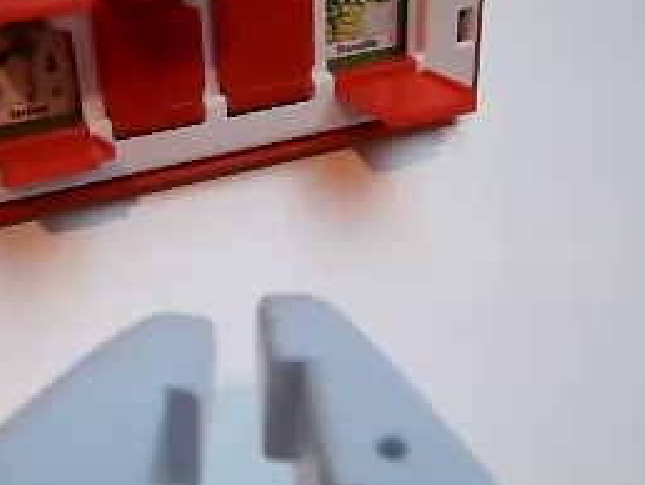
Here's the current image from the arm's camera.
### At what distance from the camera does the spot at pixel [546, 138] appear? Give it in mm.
278 millimeters

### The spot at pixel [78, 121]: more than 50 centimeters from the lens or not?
No

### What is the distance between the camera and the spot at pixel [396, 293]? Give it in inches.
9.6 inches

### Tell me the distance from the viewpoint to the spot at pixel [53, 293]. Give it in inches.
8.4 inches

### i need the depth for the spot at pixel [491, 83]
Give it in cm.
28.0 centimeters

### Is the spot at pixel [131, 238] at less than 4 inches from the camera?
No

